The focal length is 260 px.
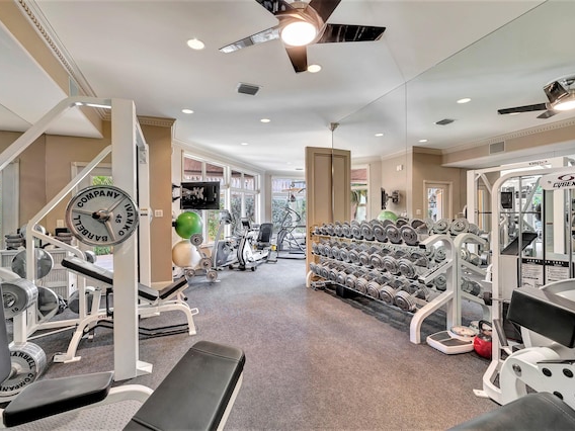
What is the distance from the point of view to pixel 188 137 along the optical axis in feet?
17.5

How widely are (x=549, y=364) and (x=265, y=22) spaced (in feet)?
9.44

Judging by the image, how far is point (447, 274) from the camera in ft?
8.77

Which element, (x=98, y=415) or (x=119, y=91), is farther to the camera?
(x=119, y=91)

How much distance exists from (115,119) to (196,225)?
107 inches

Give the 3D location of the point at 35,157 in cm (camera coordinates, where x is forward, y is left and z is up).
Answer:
(393, 385, 89)

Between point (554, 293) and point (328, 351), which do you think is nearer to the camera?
point (554, 293)

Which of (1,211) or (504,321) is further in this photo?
(1,211)

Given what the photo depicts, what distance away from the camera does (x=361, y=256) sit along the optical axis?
3.34m

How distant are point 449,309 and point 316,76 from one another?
9.70 feet

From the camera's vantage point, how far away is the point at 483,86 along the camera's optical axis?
3025 mm

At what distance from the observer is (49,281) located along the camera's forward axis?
314 cm

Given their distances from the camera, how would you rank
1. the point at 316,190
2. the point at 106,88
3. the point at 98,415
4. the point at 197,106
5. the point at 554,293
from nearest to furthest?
the point at 554,293
the point at 98,415
the point at 106,88
the point at 197,106
the point at 316,190

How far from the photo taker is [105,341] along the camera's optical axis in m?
2.61

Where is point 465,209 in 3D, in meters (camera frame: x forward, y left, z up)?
(3.20, -2.18, 0.07)

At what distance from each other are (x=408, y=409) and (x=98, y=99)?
3.00 m

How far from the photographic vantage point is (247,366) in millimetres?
2122

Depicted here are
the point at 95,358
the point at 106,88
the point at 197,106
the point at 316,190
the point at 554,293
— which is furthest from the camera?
the point at 316,190

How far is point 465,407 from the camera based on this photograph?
1694 millimetres

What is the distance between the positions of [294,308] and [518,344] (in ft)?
7.46

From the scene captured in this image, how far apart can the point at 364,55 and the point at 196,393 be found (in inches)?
122

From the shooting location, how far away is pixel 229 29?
2.27 m

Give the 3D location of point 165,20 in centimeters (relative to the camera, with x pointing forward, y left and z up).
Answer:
(214, 101, 162)
